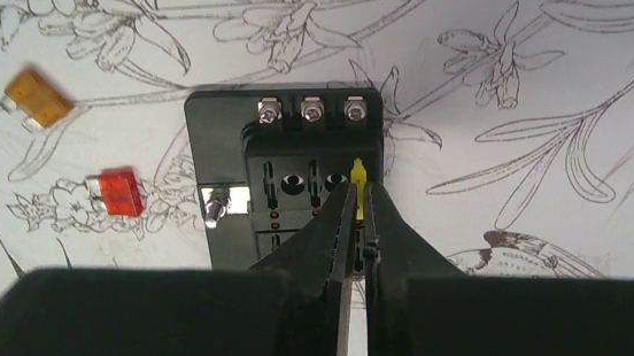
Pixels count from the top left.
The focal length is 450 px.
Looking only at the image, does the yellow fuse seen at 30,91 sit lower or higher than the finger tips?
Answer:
higher
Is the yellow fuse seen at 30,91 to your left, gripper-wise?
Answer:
yes
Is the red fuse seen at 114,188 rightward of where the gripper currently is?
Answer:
no
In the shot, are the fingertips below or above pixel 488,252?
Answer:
above
